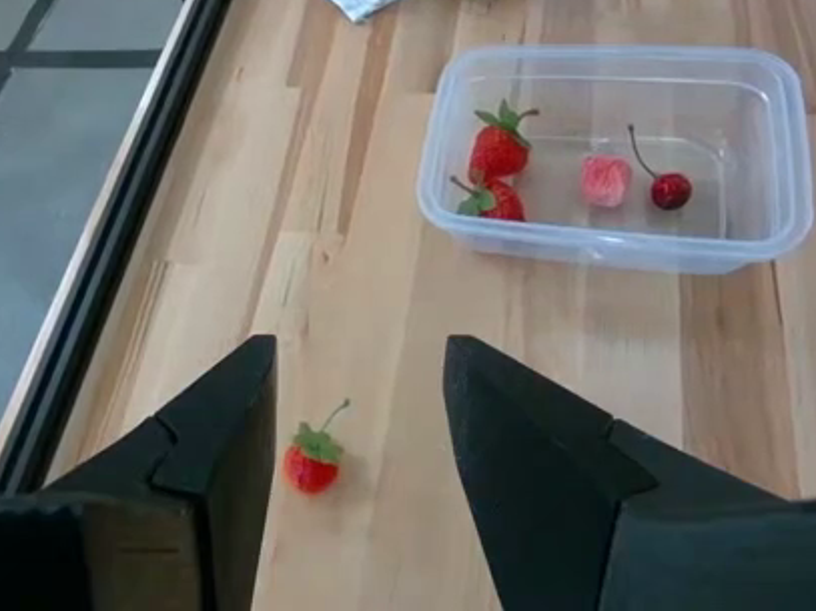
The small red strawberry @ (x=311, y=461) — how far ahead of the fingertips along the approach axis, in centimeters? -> 16.5 cm
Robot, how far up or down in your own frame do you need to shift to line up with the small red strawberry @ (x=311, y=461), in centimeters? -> 14.5 cm down
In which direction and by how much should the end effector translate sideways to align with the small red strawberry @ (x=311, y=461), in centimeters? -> 1.2 cm left
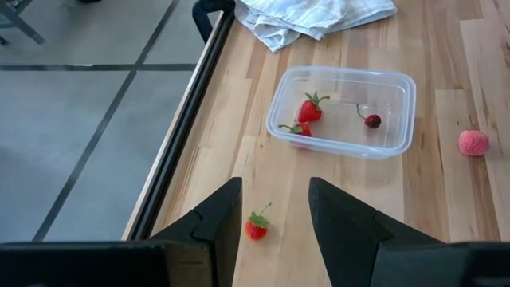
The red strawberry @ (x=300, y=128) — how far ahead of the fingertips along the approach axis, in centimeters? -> 26.5 cm
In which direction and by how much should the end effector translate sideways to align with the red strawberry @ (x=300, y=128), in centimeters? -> 5.1 cm right
